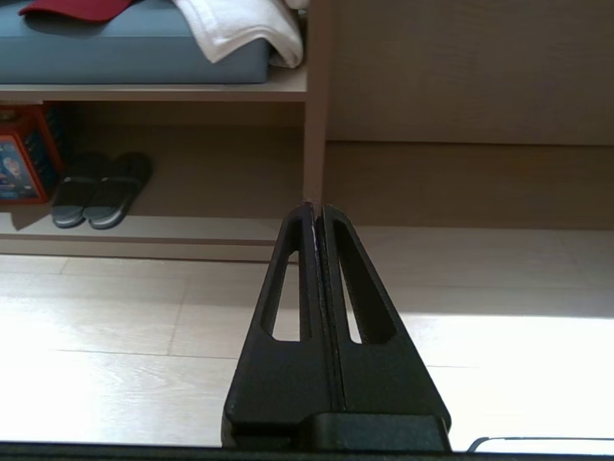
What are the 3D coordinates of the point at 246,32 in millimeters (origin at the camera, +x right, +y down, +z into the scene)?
(-96, -310, 650)

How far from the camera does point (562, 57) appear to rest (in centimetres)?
118.2

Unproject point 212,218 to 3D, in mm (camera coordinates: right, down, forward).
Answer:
(-227, -30, 983)

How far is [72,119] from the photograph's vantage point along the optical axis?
1185mm

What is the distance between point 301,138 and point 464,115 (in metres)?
0.499

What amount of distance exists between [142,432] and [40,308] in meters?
0.387

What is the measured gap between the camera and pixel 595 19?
1119 millimetres

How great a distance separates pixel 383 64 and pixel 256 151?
1.419ft

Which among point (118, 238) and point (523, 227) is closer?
point (118, 238)

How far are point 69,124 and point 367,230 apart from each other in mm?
895

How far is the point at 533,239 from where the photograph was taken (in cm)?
106.7

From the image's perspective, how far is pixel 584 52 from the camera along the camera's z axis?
1.172 metres

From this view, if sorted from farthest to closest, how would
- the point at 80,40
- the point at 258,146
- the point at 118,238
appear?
the point at 258,146 → the point at 118,238 → the point at 80,40

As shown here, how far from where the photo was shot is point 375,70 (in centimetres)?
120.4

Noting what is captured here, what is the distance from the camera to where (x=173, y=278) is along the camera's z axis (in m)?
0.941

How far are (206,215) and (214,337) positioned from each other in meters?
0.300

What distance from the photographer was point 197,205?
40.01 inches

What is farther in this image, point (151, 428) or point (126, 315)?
point (126, 315)

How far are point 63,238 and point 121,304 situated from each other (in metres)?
0.221

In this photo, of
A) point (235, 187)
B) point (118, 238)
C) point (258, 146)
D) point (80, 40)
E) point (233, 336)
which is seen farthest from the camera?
point (258, 146)

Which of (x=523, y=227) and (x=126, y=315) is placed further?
(x=523, y=227)

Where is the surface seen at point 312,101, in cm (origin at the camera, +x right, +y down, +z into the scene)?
(0.8, -21.6, 70.4)

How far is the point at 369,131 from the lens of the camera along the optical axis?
4.373 ft
